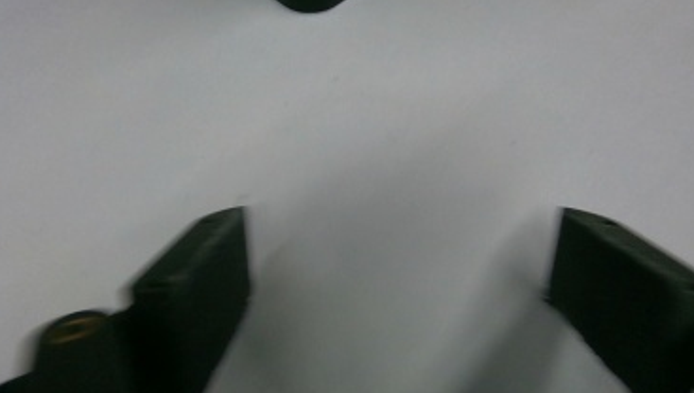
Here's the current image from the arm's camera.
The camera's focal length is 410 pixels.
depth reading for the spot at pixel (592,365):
10.2 cm
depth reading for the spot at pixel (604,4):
15.7 cm
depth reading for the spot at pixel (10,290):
11.7 cm
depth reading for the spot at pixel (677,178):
12.4 cm
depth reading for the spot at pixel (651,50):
14.7 cm
